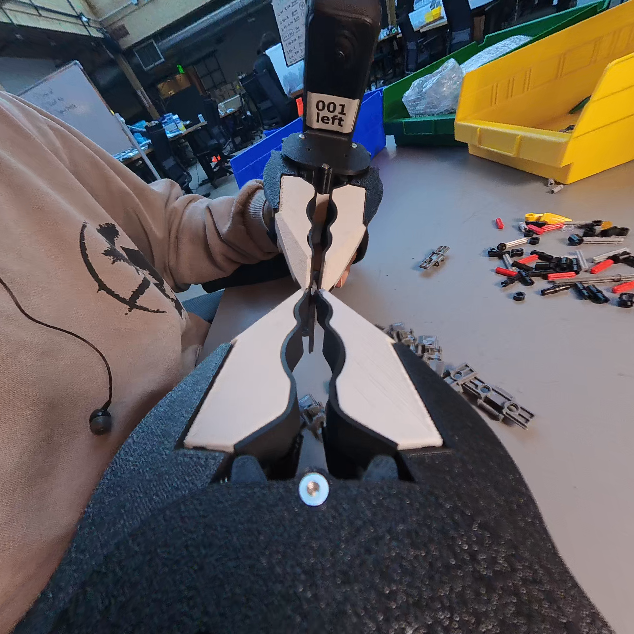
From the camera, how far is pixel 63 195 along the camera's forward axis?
0.245 m

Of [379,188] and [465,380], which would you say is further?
[379,188]

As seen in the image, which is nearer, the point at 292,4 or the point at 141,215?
the point at 141,215

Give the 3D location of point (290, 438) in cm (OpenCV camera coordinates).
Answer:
(-0.7, 3.4, 7.4)

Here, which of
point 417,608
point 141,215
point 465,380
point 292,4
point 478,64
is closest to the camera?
point 417,608

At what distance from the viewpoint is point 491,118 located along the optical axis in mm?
401

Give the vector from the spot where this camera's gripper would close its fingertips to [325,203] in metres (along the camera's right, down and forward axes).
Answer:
(0.007, -0.081, 0.070)

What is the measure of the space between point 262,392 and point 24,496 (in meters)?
0.185

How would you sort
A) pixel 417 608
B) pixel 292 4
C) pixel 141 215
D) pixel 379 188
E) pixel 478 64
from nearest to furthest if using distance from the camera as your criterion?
pixel 417 608, pixel 379 188, pixel 141 215, pixel 478 64, pixel 292 4

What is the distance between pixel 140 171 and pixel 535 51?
3605 mm

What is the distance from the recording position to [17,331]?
17.0cm

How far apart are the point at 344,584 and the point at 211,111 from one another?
5241mm

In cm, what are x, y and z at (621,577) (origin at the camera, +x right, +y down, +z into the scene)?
(12.0, 10.2, 10.4)

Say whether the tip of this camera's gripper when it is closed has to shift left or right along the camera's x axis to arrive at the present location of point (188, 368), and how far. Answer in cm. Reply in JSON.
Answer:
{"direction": "left", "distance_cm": 12.7}

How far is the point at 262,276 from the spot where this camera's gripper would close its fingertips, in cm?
22.1

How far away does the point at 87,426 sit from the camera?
0.184 meters

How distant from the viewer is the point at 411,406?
0.238 ft

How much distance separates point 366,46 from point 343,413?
0.706 ft

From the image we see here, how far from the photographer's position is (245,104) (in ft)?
16.326

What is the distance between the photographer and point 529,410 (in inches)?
5.79

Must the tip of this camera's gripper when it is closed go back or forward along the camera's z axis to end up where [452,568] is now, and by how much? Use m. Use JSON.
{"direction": "back", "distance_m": 0.111}

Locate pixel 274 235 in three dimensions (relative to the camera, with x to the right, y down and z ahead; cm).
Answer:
(-4.1, -7.9, 25.9)

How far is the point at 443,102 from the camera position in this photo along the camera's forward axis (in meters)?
0.436

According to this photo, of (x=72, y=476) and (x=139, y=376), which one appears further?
(x=139, y=376)

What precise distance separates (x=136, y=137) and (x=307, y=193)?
4.112m

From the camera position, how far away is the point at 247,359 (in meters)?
0.088

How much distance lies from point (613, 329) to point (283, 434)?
22.4 centimetres
